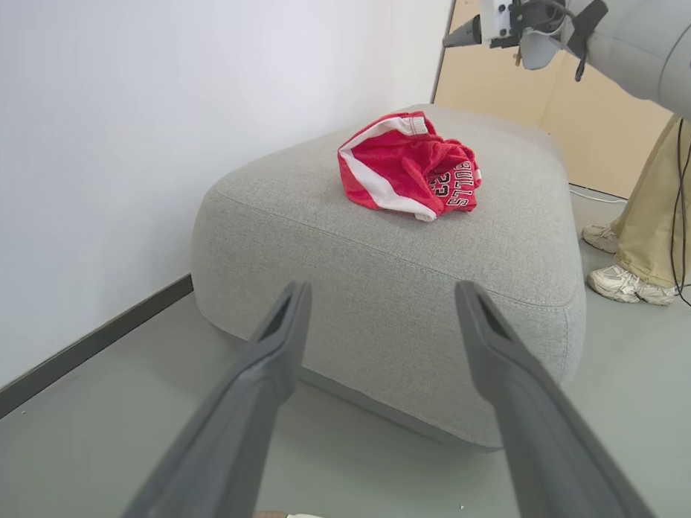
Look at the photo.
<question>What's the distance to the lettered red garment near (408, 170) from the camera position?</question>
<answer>About 459 mm.</answer>
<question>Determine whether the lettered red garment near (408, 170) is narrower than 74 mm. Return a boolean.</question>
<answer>False</answer>
